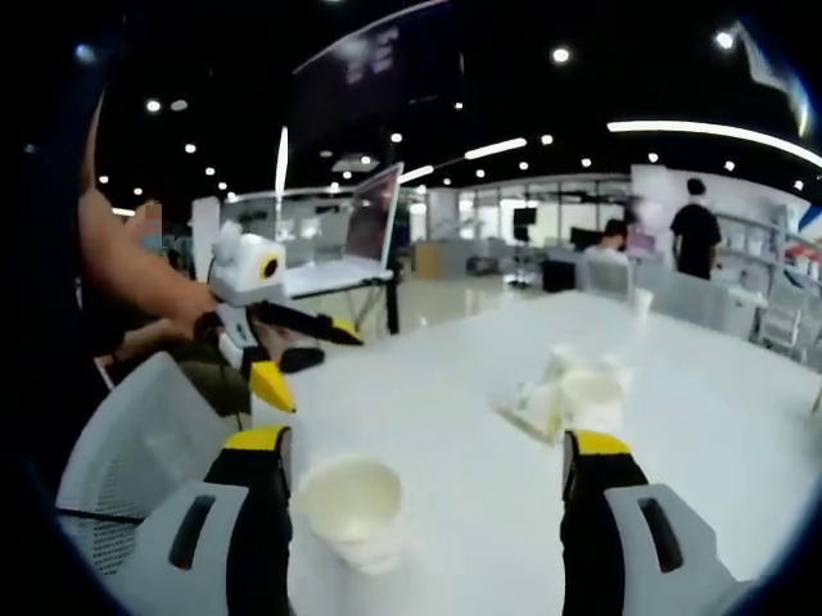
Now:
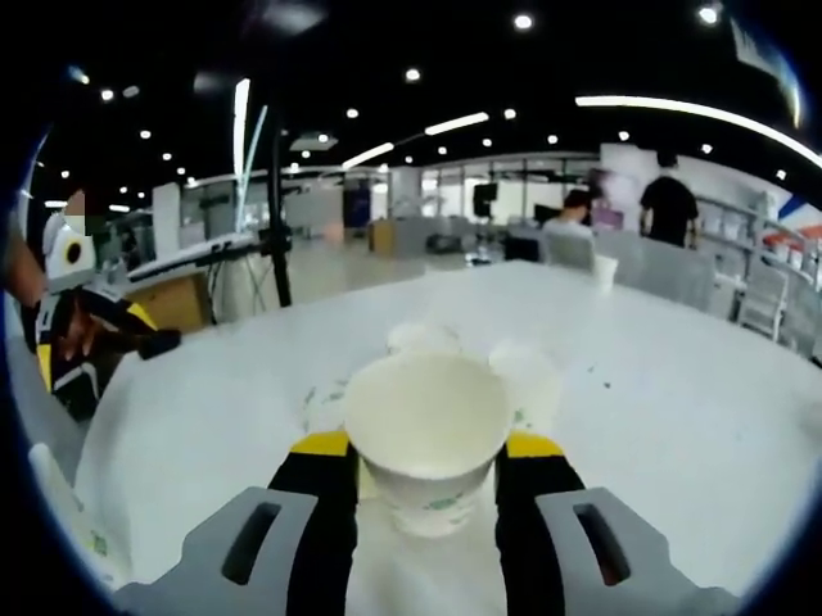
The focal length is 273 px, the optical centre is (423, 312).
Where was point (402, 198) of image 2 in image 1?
[443, 220]
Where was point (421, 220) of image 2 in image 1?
[462, 242]
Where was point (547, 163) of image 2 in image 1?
[581, 185]
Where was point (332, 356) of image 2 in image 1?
[481, 368]
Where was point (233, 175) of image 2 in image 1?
[273, 192]
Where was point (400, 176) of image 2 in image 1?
[437, 197]
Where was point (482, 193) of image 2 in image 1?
[521, 217]
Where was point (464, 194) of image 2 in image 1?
[501, 216]
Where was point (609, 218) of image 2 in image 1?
[642, 242]
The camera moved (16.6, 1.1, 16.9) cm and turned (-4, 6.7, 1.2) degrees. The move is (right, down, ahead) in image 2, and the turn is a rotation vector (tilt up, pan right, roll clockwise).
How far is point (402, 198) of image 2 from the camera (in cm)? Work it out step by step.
In image 1: (443, 220)
Lens distortion: too large to triangulate
Depth by eye ≈ 535.2 cm
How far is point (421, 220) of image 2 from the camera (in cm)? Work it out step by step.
In image 1: (462, 242)
Lens distortion: small
Without the rotation = (462, 242) rotated by (4, -6.7, -1.2) degrees = (429, 222)
Parallax in x = 429 - 421 = 8 px, too small to triangulate
Depth by eye ≈ 529.6 cm
